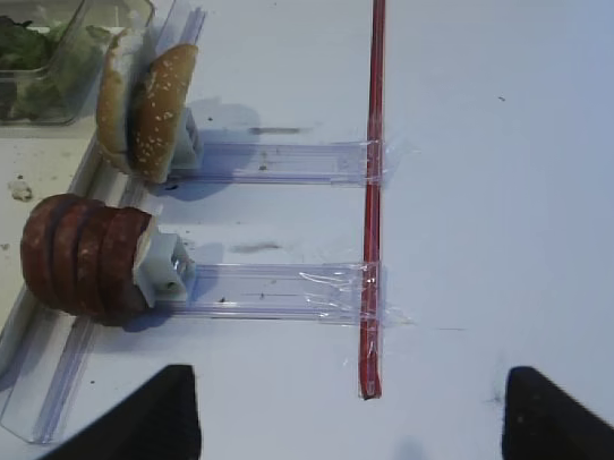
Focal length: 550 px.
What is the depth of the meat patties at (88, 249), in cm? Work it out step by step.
Real size ≈ 6.0 cm
Edge pixels: (73, 315), (99, 202)
Size in pixels = √((99 − 73)² + (315 − 202)²) = 116 px
Distance = focal length × real size / size in pixels = 550 × 6.0 / 116 = 28.4 cm
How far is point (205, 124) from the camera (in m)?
0.412
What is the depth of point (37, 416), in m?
0.280
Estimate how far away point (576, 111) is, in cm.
41.6
